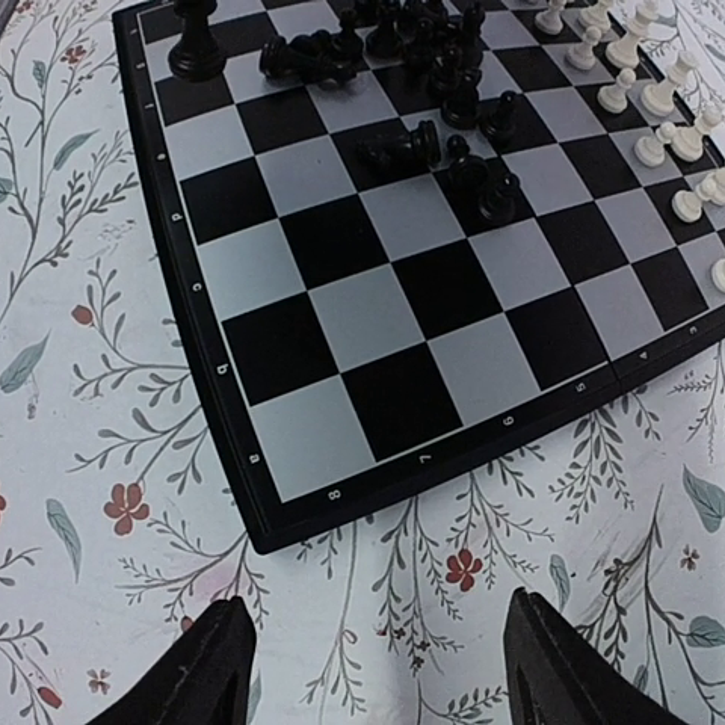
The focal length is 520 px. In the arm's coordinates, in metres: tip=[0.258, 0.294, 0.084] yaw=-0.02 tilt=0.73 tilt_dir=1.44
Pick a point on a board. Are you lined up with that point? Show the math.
Board: at (382, 340)
Where the gripper would land if it went straight down: (352, 573)
Offset right in the picture ≈ 0.009 m
Offset up in the picture ≈ 0.078 m
Picture right, in the arm's axes = (cos(yaw), sin(yaw)) = (cos(-0.02), sin(-0.02)) = (1.000, -0.020)
Picture up, in the arm's axes = (-sin(yaw), cos(yaw)) = (0.020, 1.000)
Move = offset right × picture right + offset up × picture up = 0.009 × (1.000, -0.020) + 0.078 × (0.020, 1.000) = (0.011, 0.078) m
Goal = tip + move = (0.258, 0.294) + (0.011, 0.078) = (0.269, 0.372) m
Length of the move = √(0.011² + 0.078²) = 0.079 m
Lined up (within 0.02 m)? 0.079 ≥ 0.02, so no
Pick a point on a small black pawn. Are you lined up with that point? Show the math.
Small black pawn: at (499, 197)
Where the gripper would land if it went straight down: (352, 573)
Offset right in the picture ≈ 0.056 m
Offset up in the picture ≈ 0.135 m
Picture right, in the arm's axes = (cos(yaw), sin(yaw)) = (cos(-0.02), sin(-0.02)) = (1.000, -0.020)
Picture up, in the arm's axes = (-sin(yaw), cos(yaw)) = (0.020, 1.000)
Move = offset right × picture right + offset up × picture up = 0.056 × (1.000, -0.020) + 0.135 × (0.020, 1.000) = (0.059, 0.134) m
Goal = tip + move = (0.258, 0.294) + (0.059, 0.134) = (0.317, 0.428) m
Length of the move = √(0.059² + 0.134²) = 0.146 m
Lined up (within 0.02 m)? 0.146 ≥ 0.02, so no
